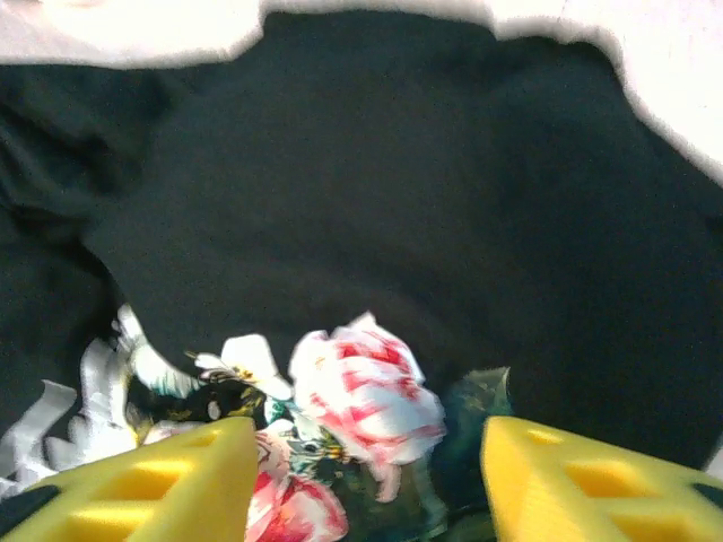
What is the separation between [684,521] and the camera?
0.057 metres

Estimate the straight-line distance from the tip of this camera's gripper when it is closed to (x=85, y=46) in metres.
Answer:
0.542

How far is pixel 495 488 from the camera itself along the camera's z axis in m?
0.088

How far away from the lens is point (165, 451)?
75 mm

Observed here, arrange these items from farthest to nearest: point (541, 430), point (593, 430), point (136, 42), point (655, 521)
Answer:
point (136, 42), point (593, 430), point (541, 430), point (655, 521)

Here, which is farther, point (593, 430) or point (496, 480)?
point (593, 430)

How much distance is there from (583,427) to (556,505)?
0.116 m

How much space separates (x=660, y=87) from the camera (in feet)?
0.958

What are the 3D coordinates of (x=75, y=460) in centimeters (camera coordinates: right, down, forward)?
(-12.8, 8.2, 19.5)

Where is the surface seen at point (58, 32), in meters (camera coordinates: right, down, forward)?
(-0.338, -0.270, 0.485)

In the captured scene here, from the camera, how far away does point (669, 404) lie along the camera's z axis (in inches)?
6.49

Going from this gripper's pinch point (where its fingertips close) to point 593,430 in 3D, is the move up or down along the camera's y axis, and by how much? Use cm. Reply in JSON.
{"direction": "down", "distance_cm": 2.2}

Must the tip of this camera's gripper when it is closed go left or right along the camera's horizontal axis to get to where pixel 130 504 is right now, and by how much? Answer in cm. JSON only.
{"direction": "left", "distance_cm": 3.3}

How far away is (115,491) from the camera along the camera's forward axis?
69 mm

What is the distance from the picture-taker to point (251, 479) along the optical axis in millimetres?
92

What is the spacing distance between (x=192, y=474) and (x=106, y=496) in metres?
0.013

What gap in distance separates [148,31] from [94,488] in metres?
0.514

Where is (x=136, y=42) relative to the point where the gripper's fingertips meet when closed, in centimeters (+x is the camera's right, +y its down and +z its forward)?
(-23.3, -27.2, 35.3)

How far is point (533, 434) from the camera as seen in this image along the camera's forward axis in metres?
0.080

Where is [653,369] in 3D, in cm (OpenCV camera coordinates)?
(11.1, 3.6, 16.7)

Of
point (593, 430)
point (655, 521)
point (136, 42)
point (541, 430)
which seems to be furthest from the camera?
point (136, 42)

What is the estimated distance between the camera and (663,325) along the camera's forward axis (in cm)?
17.2

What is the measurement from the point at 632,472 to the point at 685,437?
12.8cm

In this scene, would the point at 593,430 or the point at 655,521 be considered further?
the point at 593,430

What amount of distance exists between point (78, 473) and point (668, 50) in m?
0.402

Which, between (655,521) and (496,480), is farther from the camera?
(496,480)
